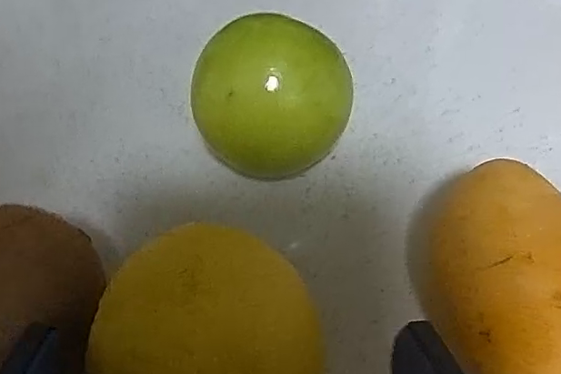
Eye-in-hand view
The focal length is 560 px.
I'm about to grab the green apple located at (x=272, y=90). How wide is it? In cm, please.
~4.9 centimeters
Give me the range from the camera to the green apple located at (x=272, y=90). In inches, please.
~6.2 inches
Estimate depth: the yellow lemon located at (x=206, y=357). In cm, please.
~10.4 centimeters
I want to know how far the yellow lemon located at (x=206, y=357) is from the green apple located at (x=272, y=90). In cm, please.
~8.3 centimeters
